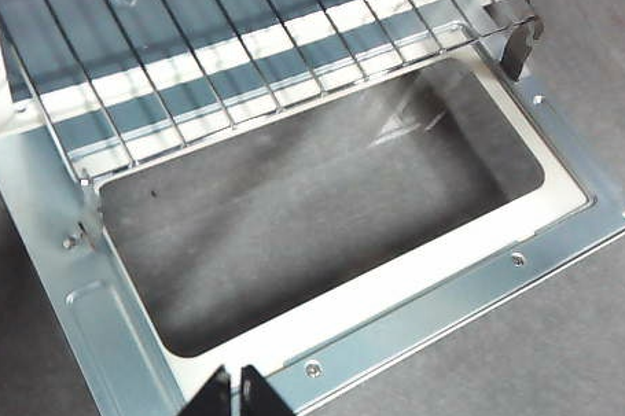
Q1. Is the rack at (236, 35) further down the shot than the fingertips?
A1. no

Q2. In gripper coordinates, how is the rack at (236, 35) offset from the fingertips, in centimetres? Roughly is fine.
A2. 0 centimeters right, 6 centimeters up and 21 centimeters forward

